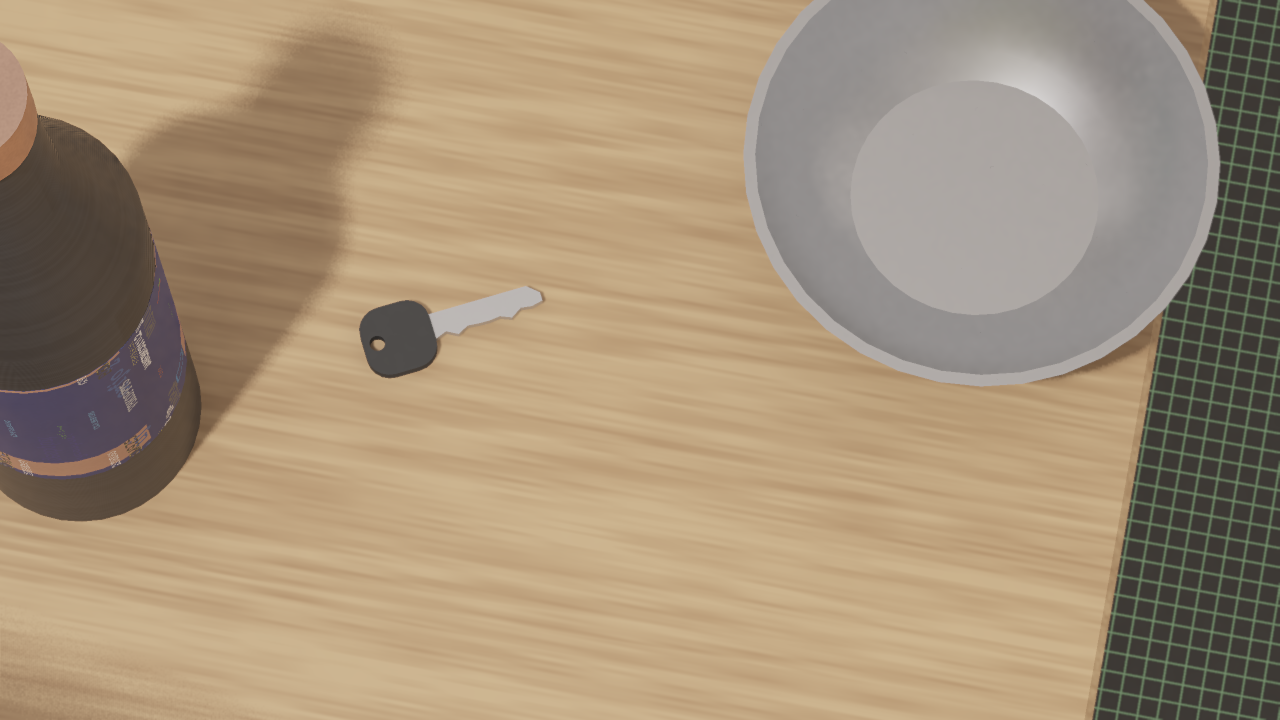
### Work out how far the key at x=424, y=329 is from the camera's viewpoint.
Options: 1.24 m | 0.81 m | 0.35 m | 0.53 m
1.24 m

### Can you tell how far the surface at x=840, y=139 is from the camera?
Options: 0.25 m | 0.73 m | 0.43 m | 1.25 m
1.25 m

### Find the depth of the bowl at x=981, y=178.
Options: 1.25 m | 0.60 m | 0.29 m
1.25 m

